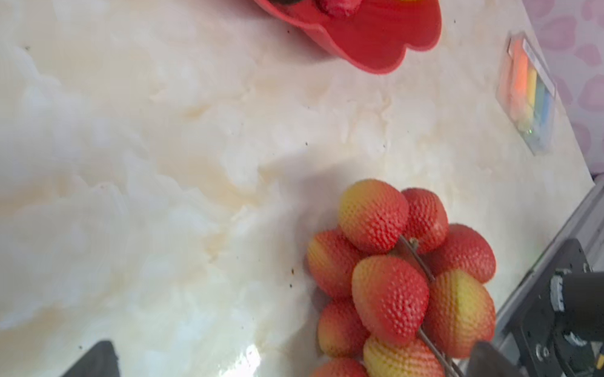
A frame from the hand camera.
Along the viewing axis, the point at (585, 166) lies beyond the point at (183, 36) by 38.8 cm.
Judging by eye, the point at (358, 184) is 23.1 cm from the camera.
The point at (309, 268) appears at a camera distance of 25.5 cm.
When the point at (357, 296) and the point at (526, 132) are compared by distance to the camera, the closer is the point at (357, 296).
